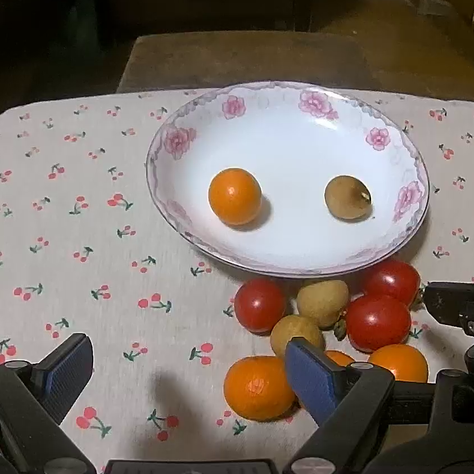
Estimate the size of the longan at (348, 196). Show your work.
Physical span ≈ 2.9 cm
Edges: (348, 175), (348, 222)
Span in the image = 222 − 175 = 47 px
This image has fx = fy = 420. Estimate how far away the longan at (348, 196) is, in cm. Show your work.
Depth = focal length × physical span ÷ span in the image = 420 × 2.9 ÷ 47 = 25.9 cm
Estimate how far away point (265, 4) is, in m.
0.909
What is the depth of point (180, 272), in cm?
25.4
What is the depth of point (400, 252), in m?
0.249
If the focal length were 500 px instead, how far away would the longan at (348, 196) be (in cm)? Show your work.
Depth = focal length × physical span ÷ span in the image = 500 × 2.9 ÷ 47 = 30.9 cm
